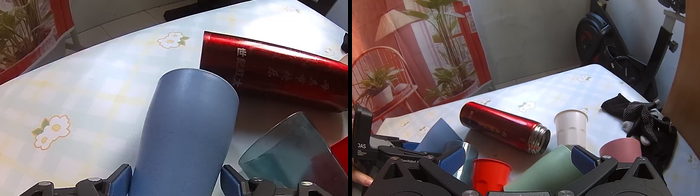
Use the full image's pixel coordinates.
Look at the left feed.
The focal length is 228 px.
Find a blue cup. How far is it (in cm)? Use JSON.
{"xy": [183, 143], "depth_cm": 13.0}
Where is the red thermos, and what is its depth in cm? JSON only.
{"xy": [279, 73], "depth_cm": 20.3}
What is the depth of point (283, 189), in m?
0.094
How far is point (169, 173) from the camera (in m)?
0.124
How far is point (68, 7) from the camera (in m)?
0.771
